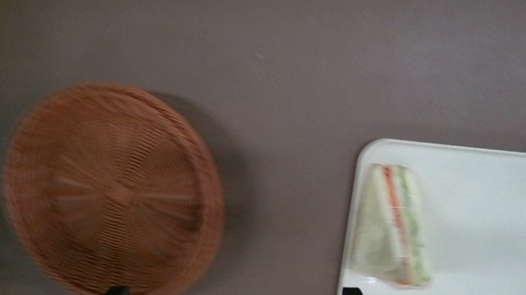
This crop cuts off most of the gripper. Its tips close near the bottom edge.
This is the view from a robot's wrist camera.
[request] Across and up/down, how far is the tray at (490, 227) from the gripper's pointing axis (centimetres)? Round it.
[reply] Move 30cm right and 6cm down.
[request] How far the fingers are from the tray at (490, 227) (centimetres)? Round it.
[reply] About 41cm from the tray at (490, 227).
